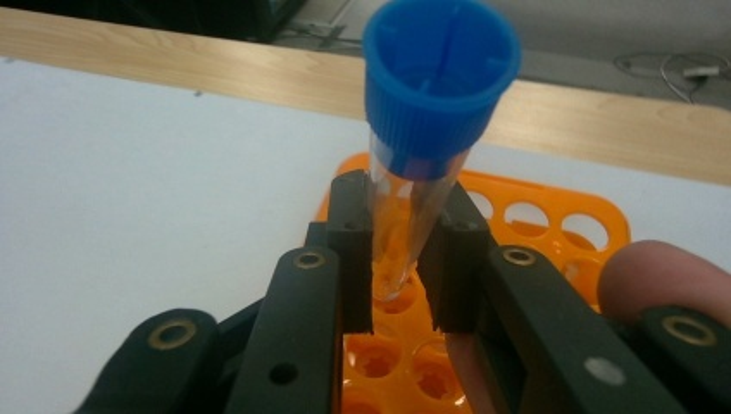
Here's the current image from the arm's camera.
**Is the blue-capped tube near (426, 130) less than 37 mm out from the lens? Write 1 for yes and 0 for no.**
0

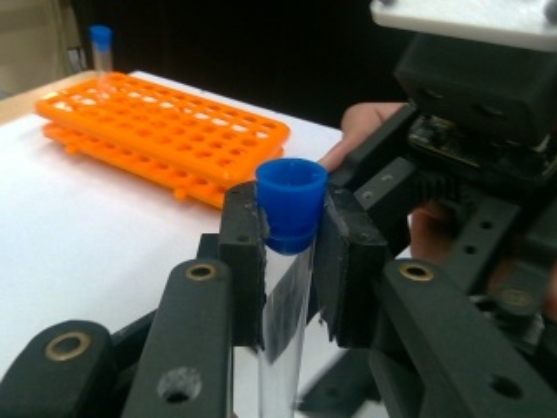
**Is the blue cap near (291, 201) less than 200 mm out from the lens? Write 1 for yes and 0 for no.**
1

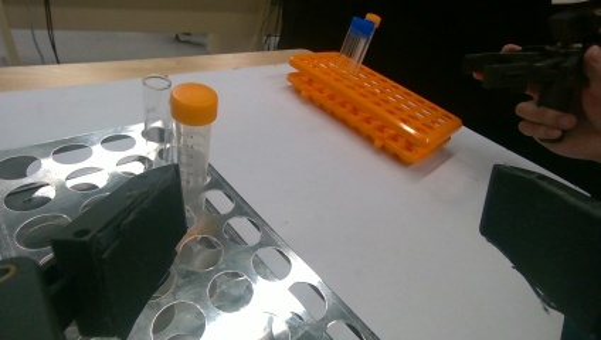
**Is pixel (238, 292) less than 200 mm out from the lens? Write 1 for yes and 0 for no.**
1

